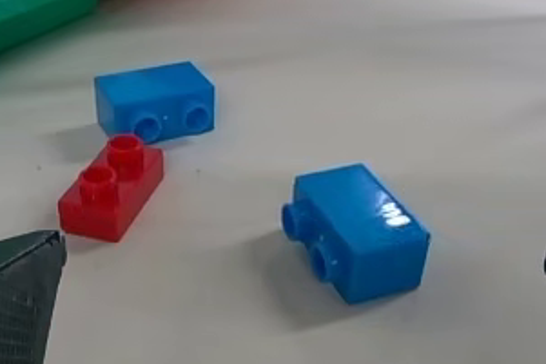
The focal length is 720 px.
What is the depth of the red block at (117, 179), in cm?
18.8
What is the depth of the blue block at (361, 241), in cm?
17.3
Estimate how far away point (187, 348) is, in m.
0.150
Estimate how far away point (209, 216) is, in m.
0.189
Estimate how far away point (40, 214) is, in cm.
18.6
